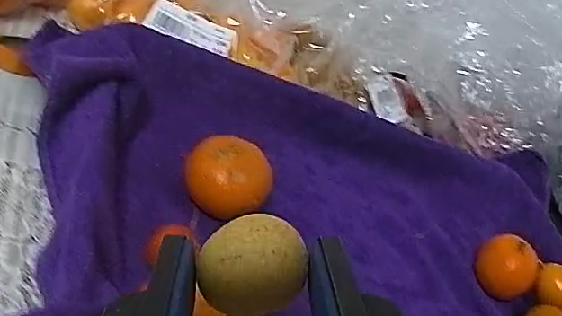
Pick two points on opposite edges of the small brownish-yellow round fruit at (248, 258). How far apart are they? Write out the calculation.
Real span ≈ 2.3 cm
Opposite edges: (235, 218), (267, 313)
Span in the image = sqrt((267 - 235)^2 + (313 - 218)^2) = 100 px
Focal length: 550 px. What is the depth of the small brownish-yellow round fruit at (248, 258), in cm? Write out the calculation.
Distance = focal length * real span / span in the image = 550 * 2.3 / 100 = 12.7 cm
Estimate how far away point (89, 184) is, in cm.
19.7
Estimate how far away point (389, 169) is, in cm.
37.1
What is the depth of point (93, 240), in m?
0.179
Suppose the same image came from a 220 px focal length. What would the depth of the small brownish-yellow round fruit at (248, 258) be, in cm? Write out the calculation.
Distance = focal length * real span / span in the image = 220 * 2.3 / 100 = 5.1 cm
